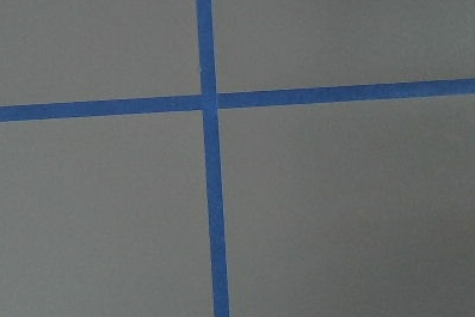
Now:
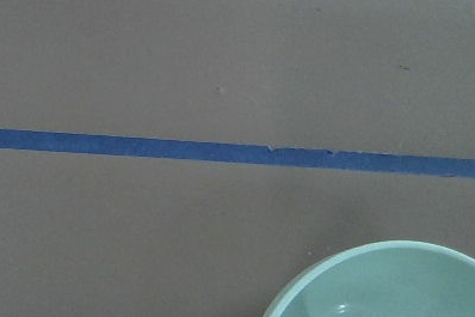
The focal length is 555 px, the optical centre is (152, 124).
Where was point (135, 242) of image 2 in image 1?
[474, 160]
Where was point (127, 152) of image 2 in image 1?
[459, 91]
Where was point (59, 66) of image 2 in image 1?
[395, 28]
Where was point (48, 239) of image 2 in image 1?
[406, 166]
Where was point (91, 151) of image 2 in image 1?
[430, 94]
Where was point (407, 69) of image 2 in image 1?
out of view
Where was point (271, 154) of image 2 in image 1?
out of view
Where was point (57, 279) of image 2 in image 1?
[418, 195]
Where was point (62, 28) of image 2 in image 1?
out of view
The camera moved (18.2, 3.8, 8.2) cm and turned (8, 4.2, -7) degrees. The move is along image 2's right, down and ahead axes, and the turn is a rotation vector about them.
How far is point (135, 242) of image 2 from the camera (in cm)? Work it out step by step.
Match in image 1: (474, 160)
Lens distortion: small
Corrected for the turn = (474, 160) rotated by (-8, -4.2, 7) degrees = (417, 272)
Parallax in x = 417 - 135 = 282 px
Pixels from centre = 417 - 152 = 265 px
Depth = (focal length * move right - pixels from centre * move ahead) / parallax = (555 * 18.2 - 265 * 8.2) / 282 = (10101 - 2173) / 282 = 7928 / 282 = 28.1 cm
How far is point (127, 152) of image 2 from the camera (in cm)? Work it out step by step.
Match in image 1: (459, 91)
Lens distortion: small
Corrected for the turn = (459, 91) rotated by (-8, -4.2, 7) degrees = (407, 202)
Parallax in x = 407 - 127 = 280 px
Pixels from centre = 407 - 152 = 255 px
Depth = (focal length * move right - pixels from centre * move ahead) / parallax = (555 * 18.2 - 255 * 8.2) / 280 = (10101 - 2091) / 280 = 8010 / 280 = 28.6 cm
